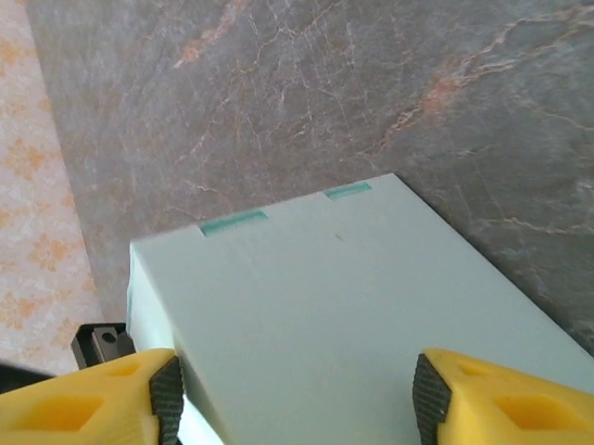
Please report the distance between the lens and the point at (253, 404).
8.2 centimetres, roughly.
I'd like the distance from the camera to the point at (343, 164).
Roughly 18.1 centimetres from the viewpoint.
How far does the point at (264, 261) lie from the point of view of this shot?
Maybe 10.9 centimetres.
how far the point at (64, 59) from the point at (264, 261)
It's about 43.9 centimetres.
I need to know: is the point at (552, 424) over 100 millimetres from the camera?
No
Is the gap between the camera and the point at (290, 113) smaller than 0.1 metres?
No
